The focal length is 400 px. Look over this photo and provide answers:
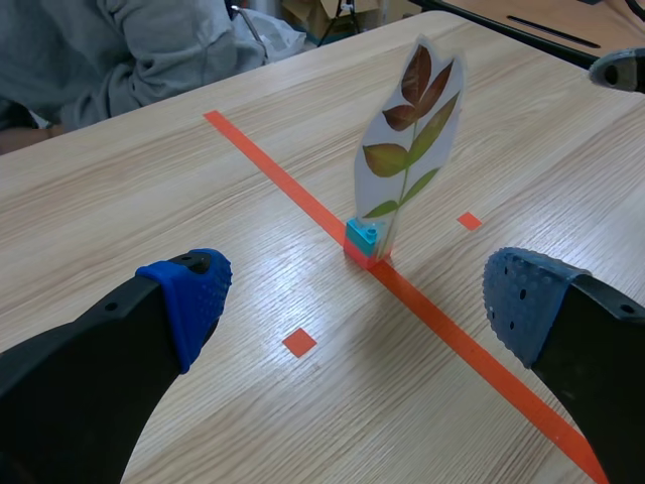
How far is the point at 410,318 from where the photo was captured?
13.04 inches

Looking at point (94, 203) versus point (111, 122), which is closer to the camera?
point (94, 203)

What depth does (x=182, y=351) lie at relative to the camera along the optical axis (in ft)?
0.323

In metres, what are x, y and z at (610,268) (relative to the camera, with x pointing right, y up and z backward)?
(0.270, -0.017, -0.373)

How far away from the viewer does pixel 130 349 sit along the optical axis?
0.265 ft

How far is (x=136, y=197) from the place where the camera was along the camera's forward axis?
1.345 feet

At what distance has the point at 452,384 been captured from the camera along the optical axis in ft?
0.973

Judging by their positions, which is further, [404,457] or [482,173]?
[482,173]

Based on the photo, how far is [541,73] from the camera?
0.615m

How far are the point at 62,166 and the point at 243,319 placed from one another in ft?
0.962

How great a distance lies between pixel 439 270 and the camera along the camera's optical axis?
36.4 cm

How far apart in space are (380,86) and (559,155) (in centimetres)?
25.7

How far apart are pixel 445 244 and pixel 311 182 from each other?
0.515 ft

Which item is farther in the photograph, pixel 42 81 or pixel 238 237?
pixel 42 81

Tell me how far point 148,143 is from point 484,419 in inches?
17.63

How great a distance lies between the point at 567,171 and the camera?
462 mm

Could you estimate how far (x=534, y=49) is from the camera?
666 millimetres

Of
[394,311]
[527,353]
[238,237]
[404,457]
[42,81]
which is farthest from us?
[42,81]

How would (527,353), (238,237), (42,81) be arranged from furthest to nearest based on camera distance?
(42,81) > (238,237) > (527,353)

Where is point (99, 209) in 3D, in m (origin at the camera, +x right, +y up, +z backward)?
(-0.230, 0.042, -0.398)

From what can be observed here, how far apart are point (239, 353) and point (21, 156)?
0.365 metres

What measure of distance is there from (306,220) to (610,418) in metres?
0.334

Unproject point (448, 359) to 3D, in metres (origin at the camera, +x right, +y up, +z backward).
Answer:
(0.096, -0.085, -0.309)
